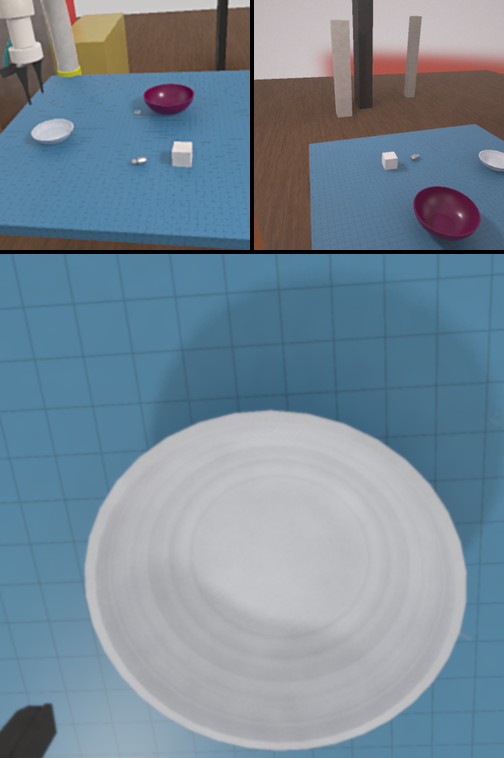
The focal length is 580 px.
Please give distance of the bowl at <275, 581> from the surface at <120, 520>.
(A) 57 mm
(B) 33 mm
A
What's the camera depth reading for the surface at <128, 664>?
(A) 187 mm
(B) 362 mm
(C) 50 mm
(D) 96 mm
A
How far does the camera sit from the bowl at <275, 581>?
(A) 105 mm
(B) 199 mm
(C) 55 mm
B
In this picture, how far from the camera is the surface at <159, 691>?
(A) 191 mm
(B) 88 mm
A
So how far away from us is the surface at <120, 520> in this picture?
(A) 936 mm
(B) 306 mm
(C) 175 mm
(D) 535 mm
C
